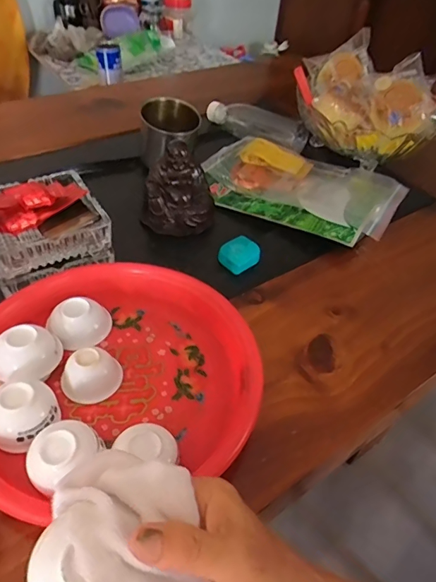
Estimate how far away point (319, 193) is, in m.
0.617
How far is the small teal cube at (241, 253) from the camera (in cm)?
52.9
